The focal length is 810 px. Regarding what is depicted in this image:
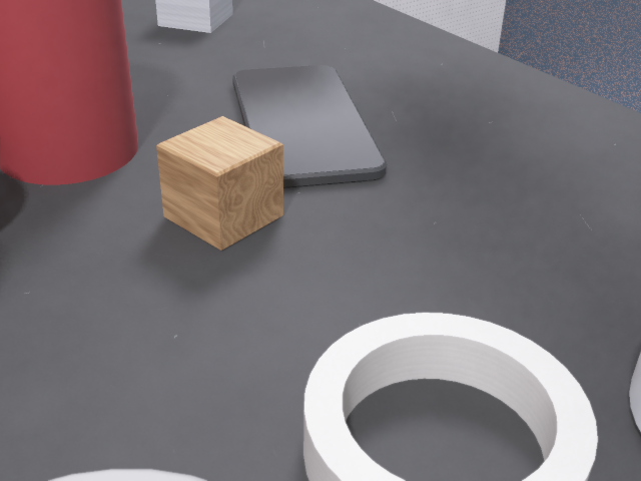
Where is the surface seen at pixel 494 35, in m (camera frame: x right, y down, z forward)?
(0.445, -0.525, 2.071)

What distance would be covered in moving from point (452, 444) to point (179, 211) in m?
0.187

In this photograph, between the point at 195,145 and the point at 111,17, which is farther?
the point at 111,17

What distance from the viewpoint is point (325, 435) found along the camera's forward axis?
27.5cm

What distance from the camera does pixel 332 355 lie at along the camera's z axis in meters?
0.308

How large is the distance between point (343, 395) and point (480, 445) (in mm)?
56

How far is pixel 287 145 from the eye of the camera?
47.8 cm

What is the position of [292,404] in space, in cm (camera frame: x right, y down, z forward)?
(-1.1, 6.5, 31.9)

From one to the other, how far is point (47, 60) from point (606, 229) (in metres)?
0.303

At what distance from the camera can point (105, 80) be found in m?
0.436

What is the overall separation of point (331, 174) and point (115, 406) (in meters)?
0.192

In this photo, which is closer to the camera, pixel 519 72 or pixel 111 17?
pixel 111 17

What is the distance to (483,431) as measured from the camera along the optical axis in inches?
12.20

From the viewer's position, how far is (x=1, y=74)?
1.368 feet

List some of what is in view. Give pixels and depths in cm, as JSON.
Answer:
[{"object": "phone", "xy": [309, 124], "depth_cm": 50.2}, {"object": "mug", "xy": [42, 84], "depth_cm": 41.8}, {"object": "block", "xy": [221, 180], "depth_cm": 38.1}]

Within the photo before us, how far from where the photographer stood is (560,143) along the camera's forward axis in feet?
1.660

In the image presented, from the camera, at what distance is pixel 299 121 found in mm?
505
